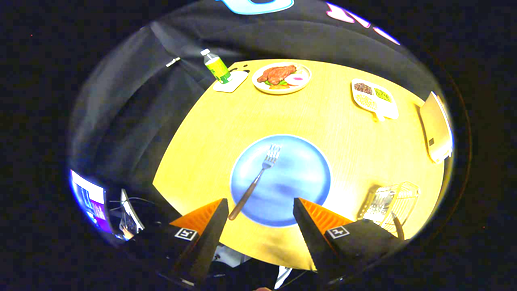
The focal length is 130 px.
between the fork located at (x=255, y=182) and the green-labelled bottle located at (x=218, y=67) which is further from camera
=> The green-labelled bottle.
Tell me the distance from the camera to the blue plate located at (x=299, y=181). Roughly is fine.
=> Approx. 25cm.
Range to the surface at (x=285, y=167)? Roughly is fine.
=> Approx. 27cm.
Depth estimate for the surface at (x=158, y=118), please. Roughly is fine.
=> Approx. 64cm.
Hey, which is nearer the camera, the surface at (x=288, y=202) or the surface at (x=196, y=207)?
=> The surface at (x=288, y=202).
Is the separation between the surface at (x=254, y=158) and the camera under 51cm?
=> Yes.
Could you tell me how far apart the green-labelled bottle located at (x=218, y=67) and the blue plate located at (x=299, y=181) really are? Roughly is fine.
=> Approx. 50cm.
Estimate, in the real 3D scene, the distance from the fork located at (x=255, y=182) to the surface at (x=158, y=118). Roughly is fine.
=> Approx. 81cm.
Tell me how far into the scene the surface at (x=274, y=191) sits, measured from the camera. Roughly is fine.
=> Approx. 26cm.
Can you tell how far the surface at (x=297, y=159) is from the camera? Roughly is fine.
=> Approx. 27cm.
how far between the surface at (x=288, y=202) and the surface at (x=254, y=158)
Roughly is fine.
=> Approx. 13cm.
